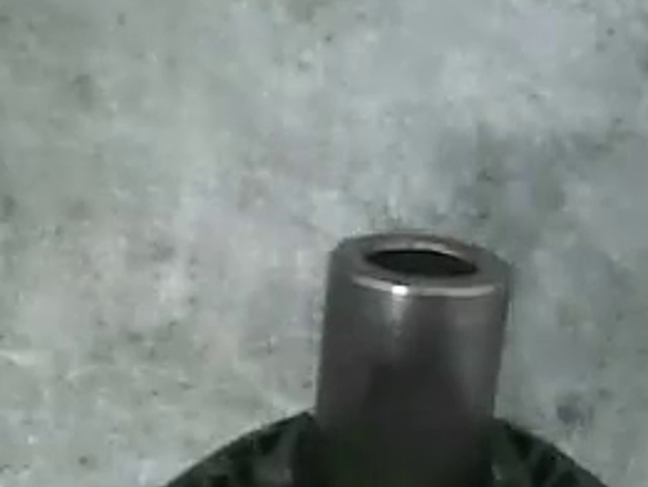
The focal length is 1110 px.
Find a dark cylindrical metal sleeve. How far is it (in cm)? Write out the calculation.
Position in the image: (418, 304)
Endpoints: (316, 413), (489, 431)
Apparent size = sqrt((489 - 316)^2 + (431 - 413)^2) = 174 px
True size ≈ 1.8 cm
Depth = focal length * true size / apparent size = 1110 * 1.8 / 174 = 11.5 cm
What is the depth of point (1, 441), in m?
0.137
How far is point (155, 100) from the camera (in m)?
0.133
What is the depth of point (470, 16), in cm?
13.3
